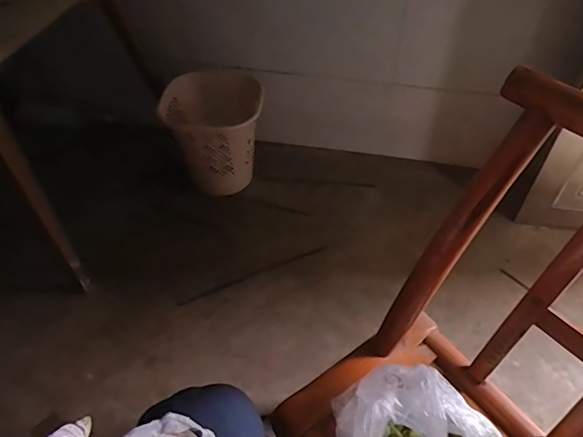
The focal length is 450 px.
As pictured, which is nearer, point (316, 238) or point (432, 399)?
point (432, 399)

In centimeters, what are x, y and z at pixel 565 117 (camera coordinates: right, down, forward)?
(28.5, -10.5, 45.6)

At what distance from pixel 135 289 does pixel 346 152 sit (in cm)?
79.2

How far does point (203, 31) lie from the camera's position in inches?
49.06

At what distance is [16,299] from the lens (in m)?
1.114

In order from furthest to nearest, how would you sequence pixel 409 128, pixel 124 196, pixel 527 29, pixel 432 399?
1. pixel 409 128
2. pixel 124 196
3. pixel 527 29
4. pixel 432 399

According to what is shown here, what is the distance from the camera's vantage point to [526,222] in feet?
3.939

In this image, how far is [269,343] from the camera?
3.309 feet

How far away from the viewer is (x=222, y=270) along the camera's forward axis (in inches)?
44.90

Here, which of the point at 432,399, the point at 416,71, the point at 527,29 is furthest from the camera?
the point at 416,71

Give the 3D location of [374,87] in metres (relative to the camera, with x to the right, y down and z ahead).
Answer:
(0.265, -0.418, 1.411)

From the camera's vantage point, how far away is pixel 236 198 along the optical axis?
52.55 inches

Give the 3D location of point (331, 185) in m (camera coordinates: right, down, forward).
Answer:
(0.121, -0.100, 1.351)

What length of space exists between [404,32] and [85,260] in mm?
1099

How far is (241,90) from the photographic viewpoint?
1249 mm

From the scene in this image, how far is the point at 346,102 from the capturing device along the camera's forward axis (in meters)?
1.458

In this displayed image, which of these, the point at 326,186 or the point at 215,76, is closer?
the point at 215,76

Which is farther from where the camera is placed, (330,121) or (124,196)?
(330,121)

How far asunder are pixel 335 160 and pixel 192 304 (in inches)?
26.12

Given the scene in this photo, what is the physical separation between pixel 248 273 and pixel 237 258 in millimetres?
60

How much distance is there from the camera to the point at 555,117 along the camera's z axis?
463mm

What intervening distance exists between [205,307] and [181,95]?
1.918 feet

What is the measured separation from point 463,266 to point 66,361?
97.9 centimetres
